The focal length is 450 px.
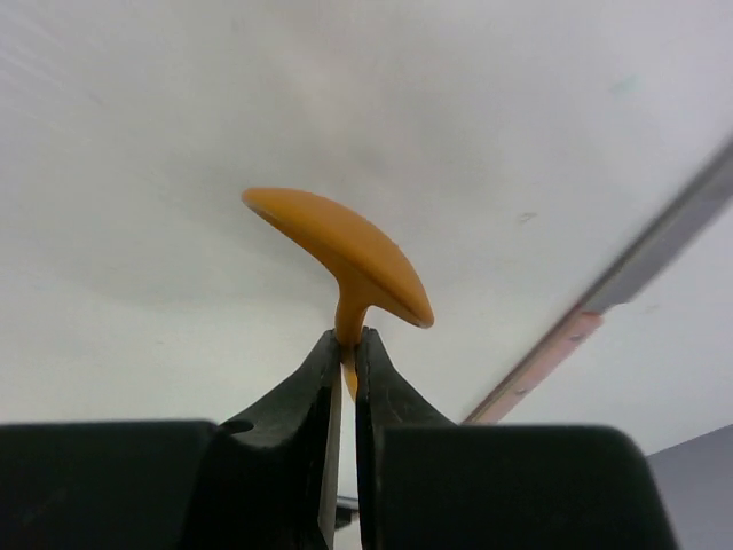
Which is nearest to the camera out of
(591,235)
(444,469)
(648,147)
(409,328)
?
(444,469)

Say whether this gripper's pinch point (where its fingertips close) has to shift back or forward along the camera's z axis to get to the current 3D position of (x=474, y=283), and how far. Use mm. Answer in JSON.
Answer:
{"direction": "forward", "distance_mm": 20}

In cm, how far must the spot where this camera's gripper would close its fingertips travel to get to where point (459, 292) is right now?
4.8

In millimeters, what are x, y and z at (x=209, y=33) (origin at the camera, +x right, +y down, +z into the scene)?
(-34, -52, 96)

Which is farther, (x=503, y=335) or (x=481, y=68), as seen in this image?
(x=503, y=335)

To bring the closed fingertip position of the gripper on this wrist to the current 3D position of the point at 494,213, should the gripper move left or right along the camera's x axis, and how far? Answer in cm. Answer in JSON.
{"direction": "right", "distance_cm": 4.5}

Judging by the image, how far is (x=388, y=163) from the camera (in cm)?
12.6

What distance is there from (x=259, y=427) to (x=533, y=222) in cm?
11.4

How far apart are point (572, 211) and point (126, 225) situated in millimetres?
138

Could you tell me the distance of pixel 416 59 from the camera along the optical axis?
10.5 cm

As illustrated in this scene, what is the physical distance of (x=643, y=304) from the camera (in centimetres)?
19.1

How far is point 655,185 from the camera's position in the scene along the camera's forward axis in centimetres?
14.2

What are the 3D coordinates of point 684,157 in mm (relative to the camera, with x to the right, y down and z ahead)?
(96, -37, 136)

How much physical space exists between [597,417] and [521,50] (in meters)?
0.25

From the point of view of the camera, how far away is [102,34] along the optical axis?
9.4cm

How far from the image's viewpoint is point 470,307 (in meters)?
0.18

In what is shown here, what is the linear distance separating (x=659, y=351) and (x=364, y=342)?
0.18 meters

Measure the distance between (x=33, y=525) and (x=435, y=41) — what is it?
0.355ft

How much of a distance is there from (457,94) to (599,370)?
0.18 m

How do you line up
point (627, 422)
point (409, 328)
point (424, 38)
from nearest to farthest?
1. point (424, 38)
2. point (409, 328)
3. point (627, 422)

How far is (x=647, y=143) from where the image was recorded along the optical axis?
130 mm

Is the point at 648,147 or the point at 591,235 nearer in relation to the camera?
the point at 648,147

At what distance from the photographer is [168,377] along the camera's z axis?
19.6 cm

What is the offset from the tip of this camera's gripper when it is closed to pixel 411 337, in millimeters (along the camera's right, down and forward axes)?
(23, 6, 42)

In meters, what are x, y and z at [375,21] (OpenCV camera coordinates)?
(0.001, -0.056, 0.098)

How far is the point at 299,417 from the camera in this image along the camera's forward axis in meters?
0.08

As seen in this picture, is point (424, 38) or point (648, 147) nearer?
point (424, 38)
